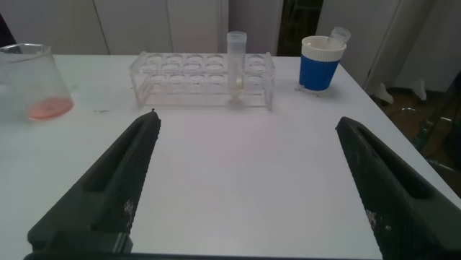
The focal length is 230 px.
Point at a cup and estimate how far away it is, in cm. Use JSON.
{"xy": [320, 54], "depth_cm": 40.2}
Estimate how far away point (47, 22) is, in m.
1.179
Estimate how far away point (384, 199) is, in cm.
8.3
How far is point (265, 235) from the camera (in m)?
0.241
